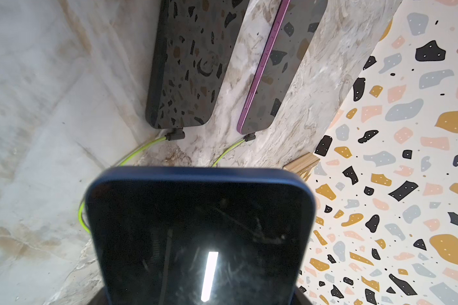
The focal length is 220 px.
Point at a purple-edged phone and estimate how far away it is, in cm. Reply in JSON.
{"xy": [303, 5], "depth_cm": 20.8}
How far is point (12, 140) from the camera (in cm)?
13.0
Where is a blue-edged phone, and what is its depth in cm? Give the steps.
Position in the image: (225, 274)
Edges: (99, 262), (300, 262)
Span in pixels = 300 − 99 = 201 px
Physical span ≈ 6.7 cm
Depth = focal length × physical span / span in pixels = 220 × 6.7 / 201 = 7.3 cm
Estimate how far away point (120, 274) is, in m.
0.076
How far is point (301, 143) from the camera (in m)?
0.470
